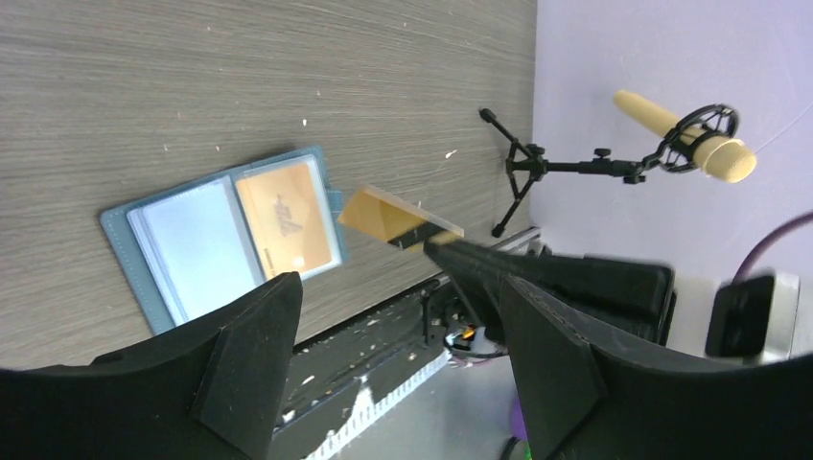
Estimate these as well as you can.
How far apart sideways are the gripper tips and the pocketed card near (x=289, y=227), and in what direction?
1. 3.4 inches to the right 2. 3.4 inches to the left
2. 3.4 inches to the left
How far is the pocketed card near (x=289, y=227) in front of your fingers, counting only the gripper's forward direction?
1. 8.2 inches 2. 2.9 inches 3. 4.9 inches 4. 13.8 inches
3. 4.9 inches
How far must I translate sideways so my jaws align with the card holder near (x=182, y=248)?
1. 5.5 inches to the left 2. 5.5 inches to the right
1. 5.5 inches to the left
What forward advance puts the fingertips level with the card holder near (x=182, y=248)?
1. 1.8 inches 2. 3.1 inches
2. 3.1 inches
